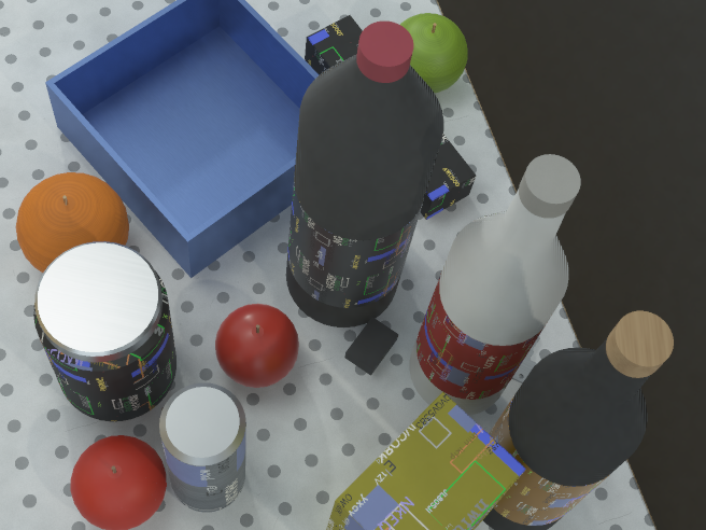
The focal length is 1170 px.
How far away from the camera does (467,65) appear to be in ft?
6.630

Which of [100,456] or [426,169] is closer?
[426,169]

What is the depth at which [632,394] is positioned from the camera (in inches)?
24.69

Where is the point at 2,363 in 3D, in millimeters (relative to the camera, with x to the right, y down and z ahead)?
(-257, 72, 866)

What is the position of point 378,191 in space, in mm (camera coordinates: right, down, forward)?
(15, -44, 700)

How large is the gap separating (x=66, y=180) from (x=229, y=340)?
168 mm

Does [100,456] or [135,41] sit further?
[135,41]

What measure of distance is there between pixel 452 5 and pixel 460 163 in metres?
1.153

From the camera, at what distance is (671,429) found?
1.595m

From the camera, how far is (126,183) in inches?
34.87

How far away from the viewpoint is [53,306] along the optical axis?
2.443 feet

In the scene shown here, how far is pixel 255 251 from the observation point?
921 millimetres

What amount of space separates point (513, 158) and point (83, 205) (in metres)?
1.174

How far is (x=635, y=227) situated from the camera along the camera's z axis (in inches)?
60.87

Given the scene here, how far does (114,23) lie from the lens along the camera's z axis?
99.8cm

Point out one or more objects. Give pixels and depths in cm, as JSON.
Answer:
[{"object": "block", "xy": [371, 346], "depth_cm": 88.3}, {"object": "bin", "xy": [191, 121], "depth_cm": 96.1}, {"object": "bottle", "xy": [361, 179], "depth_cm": 68.9}]

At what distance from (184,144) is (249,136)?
0.053 m
